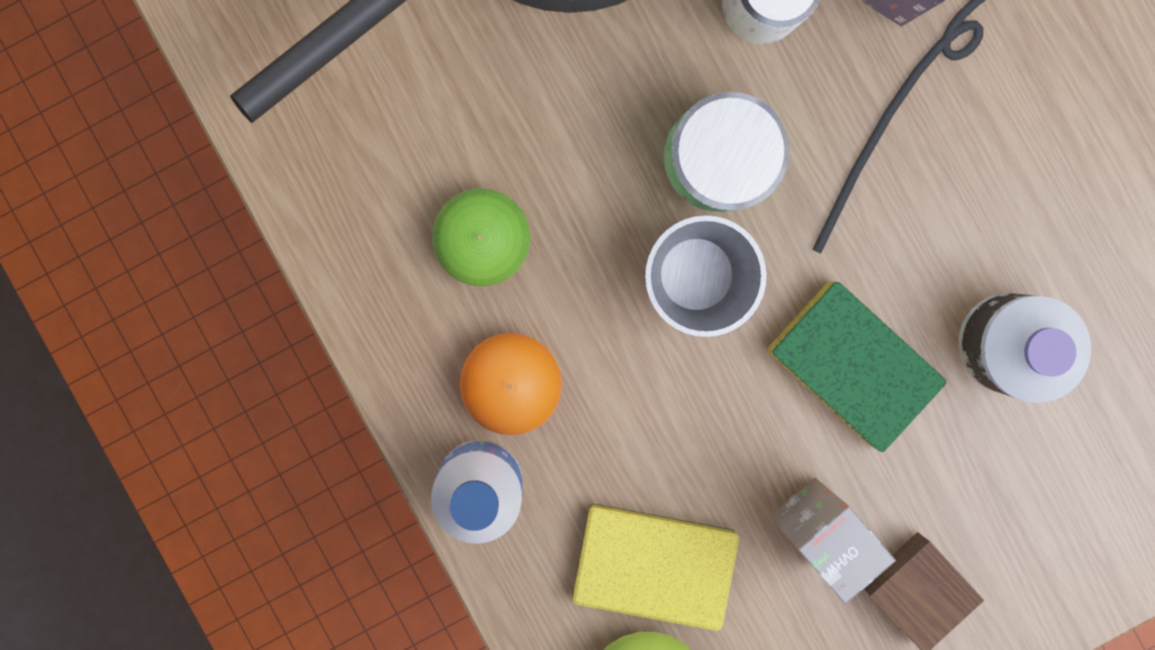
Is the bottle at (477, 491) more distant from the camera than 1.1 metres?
Yes
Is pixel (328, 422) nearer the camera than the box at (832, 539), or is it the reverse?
box at (832, 539)
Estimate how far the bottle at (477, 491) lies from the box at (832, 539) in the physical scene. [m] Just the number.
0.22
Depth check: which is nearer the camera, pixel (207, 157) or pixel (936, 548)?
pixel (936, 548)
